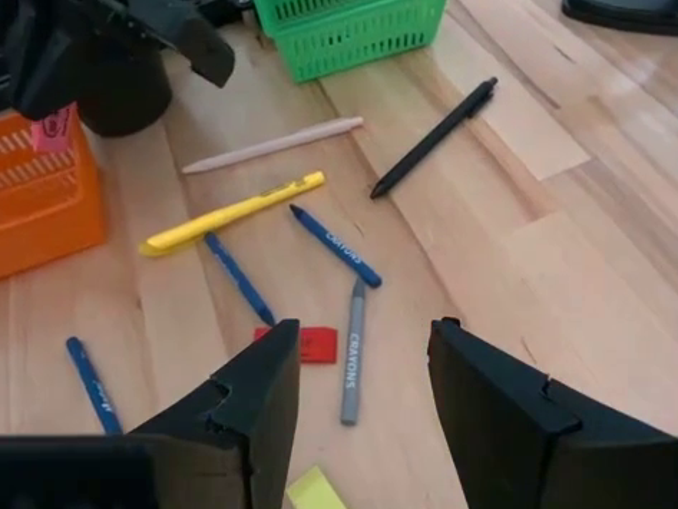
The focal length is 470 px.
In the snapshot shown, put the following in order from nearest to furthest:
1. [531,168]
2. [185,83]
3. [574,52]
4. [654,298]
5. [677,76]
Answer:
[654,298] → [531,168] → [677,76] → [574,52] → [185,83]

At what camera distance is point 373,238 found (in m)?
0.311

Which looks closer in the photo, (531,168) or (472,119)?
(531,168)

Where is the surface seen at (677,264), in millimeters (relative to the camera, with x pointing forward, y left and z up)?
(275, -197, -6)

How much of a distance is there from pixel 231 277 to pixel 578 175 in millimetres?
242

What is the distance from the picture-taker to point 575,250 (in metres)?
0.288

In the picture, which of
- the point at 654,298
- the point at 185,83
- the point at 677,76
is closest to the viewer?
the point at 654,298

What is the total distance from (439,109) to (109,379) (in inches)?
11.88

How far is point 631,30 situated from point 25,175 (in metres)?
0.507

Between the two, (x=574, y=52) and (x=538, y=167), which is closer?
(x=538, y=167)

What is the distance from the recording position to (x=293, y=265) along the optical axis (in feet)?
1.008

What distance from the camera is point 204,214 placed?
34.0 cm

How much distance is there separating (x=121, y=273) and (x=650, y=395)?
0.329 metres

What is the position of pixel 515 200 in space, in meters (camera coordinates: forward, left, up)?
(0.312, -0.117, 0.036)

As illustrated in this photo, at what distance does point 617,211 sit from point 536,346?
10.9 cm

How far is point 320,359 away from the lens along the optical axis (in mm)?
268

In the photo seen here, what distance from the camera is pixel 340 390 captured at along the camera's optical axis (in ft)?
0.859

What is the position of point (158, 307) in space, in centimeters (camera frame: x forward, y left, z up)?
(30.4, 12.0, -3.5)

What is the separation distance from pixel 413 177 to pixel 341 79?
0.407ft

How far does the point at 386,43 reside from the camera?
388mm

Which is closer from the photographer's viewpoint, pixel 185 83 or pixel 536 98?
pixel 536 98

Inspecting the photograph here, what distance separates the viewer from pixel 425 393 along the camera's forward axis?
255 millimetres

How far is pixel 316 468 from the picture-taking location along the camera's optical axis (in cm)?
23.9
